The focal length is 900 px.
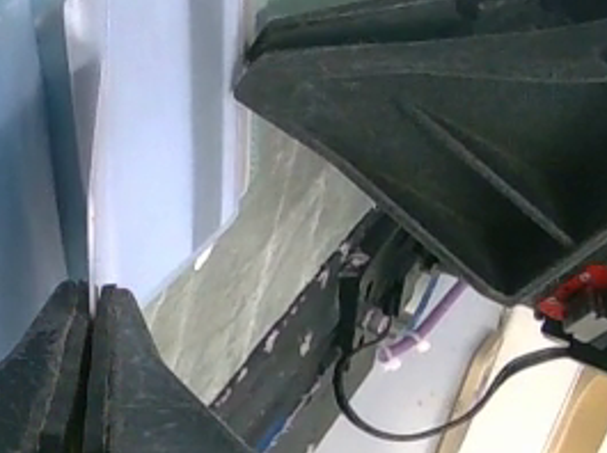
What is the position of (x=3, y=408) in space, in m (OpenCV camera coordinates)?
(-0.030, 0.019, 0.088)

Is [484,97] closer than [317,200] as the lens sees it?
Yes

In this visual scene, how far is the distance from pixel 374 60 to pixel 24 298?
0.292 feet

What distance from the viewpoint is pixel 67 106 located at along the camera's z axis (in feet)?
0.531

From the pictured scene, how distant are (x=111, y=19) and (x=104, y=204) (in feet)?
0.134

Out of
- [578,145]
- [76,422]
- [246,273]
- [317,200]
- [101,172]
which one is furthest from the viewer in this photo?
[317,200]

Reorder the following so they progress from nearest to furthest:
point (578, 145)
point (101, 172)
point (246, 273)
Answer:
point (101, 172) < point (578, 145) < point (246, 273)

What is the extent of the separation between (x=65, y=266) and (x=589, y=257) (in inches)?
4.45

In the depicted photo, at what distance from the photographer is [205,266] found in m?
0.267

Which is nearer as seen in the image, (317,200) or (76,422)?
(76,422)

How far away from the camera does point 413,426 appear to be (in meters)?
0.709

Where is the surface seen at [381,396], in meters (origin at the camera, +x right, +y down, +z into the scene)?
(0.044, 0.102, 0.557)

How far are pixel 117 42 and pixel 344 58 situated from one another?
0.176 feet

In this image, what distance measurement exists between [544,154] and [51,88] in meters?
0.108

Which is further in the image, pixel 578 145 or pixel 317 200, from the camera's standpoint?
pixel 317 200

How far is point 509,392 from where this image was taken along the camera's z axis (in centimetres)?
92.1

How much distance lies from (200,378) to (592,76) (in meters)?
0.166

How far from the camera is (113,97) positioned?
173 millimetres

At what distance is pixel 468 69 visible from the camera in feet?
0.622

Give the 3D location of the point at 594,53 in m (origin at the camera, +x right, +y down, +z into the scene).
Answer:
(0.054, -0.033, 0.181)

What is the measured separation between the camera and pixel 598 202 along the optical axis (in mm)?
206

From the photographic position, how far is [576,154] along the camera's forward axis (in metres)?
0.205

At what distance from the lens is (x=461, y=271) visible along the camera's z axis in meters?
0.219
